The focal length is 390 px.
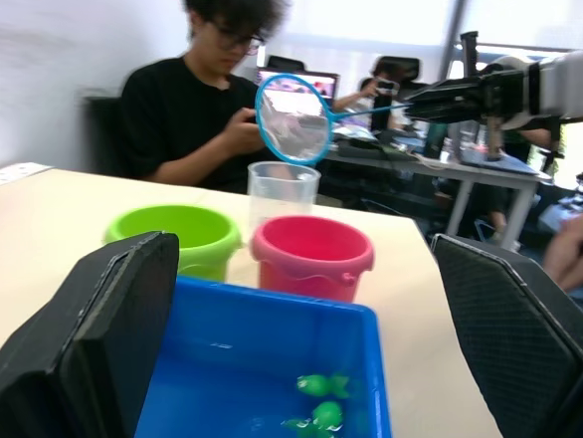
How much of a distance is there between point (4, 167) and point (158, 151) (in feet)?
1.049

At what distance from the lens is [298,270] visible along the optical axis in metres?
0.317

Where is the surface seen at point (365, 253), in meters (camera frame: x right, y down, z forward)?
(0.063, 0.030, 0.336)

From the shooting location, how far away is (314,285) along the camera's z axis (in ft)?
1.039

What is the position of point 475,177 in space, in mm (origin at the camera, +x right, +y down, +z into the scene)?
(569, -128, 1207)

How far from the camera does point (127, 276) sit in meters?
0.067

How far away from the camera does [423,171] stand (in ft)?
4.025

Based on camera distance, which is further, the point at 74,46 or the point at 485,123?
the point at 74,46

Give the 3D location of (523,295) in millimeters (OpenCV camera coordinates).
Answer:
(39, 13, 65)

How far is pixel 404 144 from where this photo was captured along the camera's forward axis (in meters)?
1.320

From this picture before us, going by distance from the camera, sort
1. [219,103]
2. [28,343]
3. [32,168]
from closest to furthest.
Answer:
1. [28,343]
2. [32,168]
3. [219,103]

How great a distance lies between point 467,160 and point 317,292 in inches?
43.23

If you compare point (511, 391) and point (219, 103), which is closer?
point (511, 391)

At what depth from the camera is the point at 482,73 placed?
1.281 ft

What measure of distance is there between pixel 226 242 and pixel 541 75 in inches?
12.86

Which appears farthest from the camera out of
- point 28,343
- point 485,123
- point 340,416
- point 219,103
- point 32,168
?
point 219,103

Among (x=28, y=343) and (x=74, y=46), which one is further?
(x=74, y=46)

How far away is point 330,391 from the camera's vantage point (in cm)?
27.7

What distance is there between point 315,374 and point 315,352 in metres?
0.017

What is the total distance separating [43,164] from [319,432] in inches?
32.28

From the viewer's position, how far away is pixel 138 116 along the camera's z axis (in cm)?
92.5

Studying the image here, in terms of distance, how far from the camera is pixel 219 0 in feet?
2.738

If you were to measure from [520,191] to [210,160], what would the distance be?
3.119 feet
